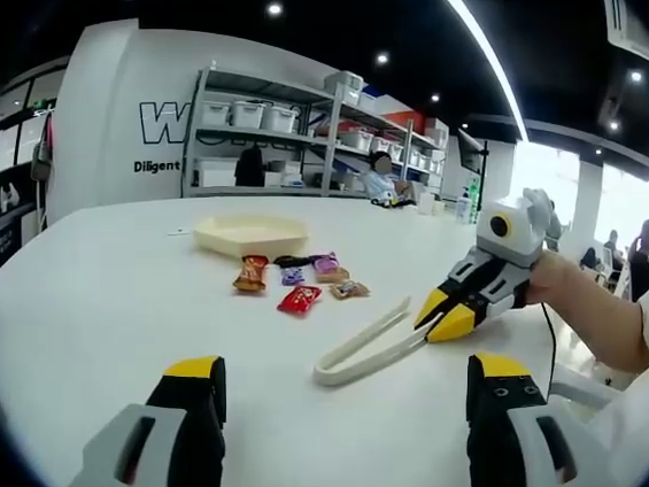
Is pixel (440, 397) less than 0.062 m away from where the picture was taken?
Options: Yes | No
No
If you stretched a string from pixel (277, 72) straight to pixel (508, 136), how long would it be?
Options: 4.93 m | 37.12 m | 18.94 m | 9.67 m
4.93 m
Estimate how far from the lens pixel (355, 156) is.
Options: 1.65 m | 0.81 m | 3.36 m
3.36 m
Looking at this photo, is pixel (277, 72) farther from the camera than pixel (371, 126)?
Options: Yes | No
No
Quick one: depth of pixel (508, 136)?
Options: 1.78 m | 8.53 m | 0.82 m | 3.90 m
3.90 m
distance from camera to pixel (195, 326)?
Options: 0.34 m | 0.63 m | 0.18 m | 1.15 m
0.18 m
How far does pixel (344, 461) lie from the point of view of this shot?
Options: 0.04 m | 0.18 m | 0.09 m
0.09 m
